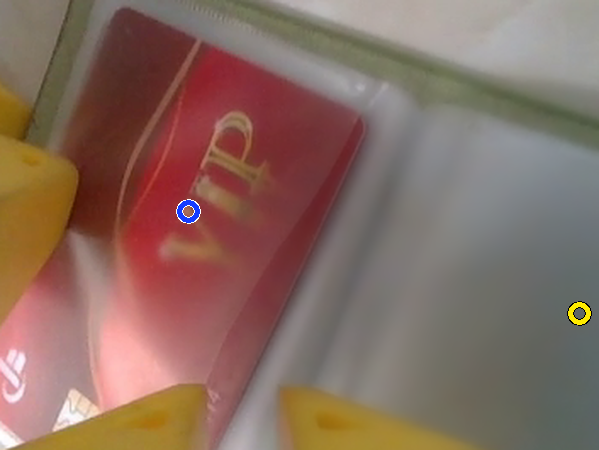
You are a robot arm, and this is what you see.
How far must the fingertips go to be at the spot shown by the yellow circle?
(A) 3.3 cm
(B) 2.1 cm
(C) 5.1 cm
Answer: C
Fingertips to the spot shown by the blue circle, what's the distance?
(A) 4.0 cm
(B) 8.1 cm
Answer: A
